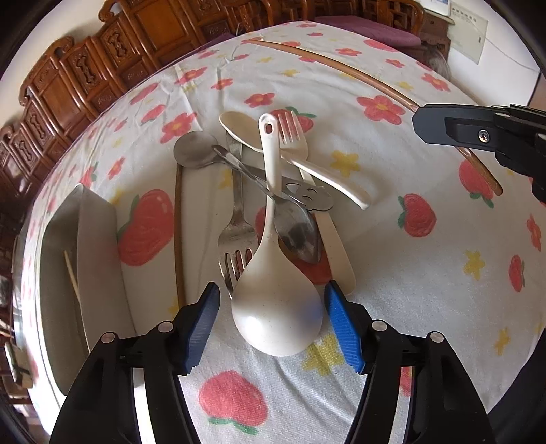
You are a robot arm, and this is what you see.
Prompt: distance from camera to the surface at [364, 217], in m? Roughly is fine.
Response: roughly 0.14 m

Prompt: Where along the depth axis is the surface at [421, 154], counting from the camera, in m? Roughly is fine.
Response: roughly 0.15 m

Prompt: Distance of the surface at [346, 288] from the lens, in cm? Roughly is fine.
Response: roughly 12 cm

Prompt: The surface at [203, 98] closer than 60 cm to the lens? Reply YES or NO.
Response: YES

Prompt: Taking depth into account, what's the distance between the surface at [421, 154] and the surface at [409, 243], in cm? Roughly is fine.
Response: roughly 9 cm

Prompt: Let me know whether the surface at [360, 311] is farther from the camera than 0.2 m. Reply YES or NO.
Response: NO

